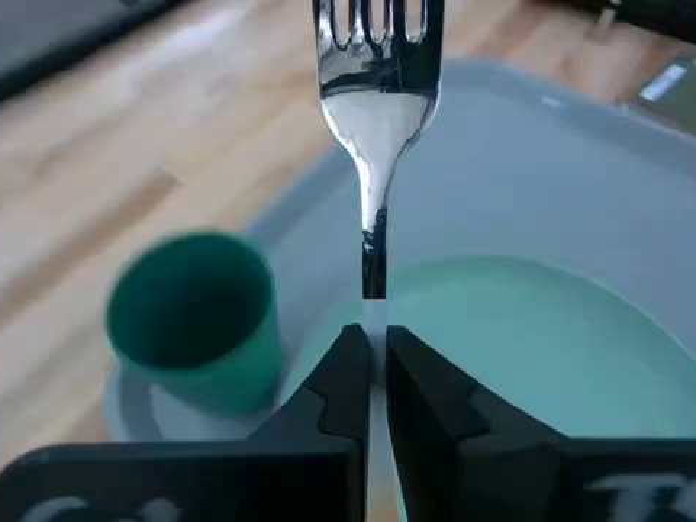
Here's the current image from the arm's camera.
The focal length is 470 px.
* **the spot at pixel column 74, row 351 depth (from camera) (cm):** 31.0
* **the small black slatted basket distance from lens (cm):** not visible
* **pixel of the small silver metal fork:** column 370, row 87
